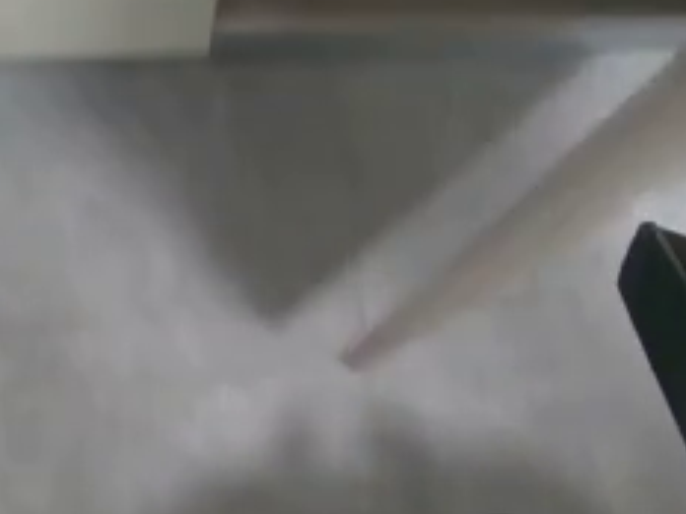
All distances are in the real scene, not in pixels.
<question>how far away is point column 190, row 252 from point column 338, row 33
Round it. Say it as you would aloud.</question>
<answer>Twenty centimetres.</answer>
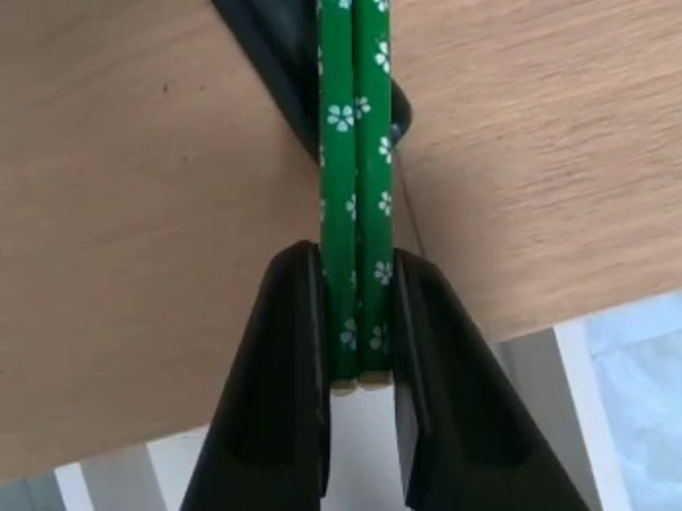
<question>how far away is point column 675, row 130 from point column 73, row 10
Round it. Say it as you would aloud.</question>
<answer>Fifteen centimetres.</answer>
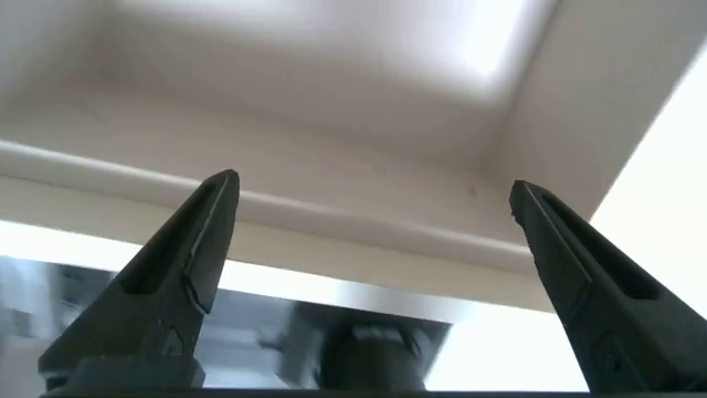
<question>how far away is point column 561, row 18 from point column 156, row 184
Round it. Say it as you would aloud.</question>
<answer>Twenty-nine centimetres.</answer>
